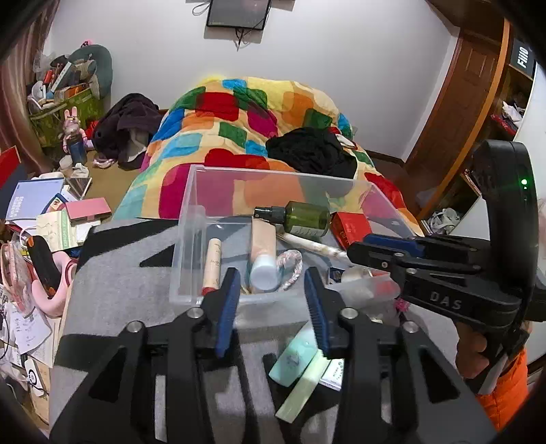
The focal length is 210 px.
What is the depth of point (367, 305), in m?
0.21
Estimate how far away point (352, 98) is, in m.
1.58
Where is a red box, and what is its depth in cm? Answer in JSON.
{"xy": [349, 227], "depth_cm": 27.2}
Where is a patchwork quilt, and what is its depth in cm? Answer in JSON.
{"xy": [234, 116], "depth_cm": 65.8}
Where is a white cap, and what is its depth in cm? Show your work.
Position in the image: (264, 273)
Endpoints: (250, 272), (278, 272)
Span in pixels = 278 - 250 = 28 px
Real span ≈ 2.6 cm
Depth = focal length * real span / span in pixels = 210 * 2.6 / 28 = 19.5 cm
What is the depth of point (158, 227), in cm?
23.9
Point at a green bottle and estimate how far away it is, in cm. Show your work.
Position in the image: (300, 219)
Endpoints: (254, 210), (328, 224)
Span in pixels = sqrt((328 - 254)^2 + (224 - 210)^2) = 75 px
Real span ≈ 9.4 cm
Depth = focal length * real span / span in pixels = 210 * 9.4 / 75 = 26.3 cm
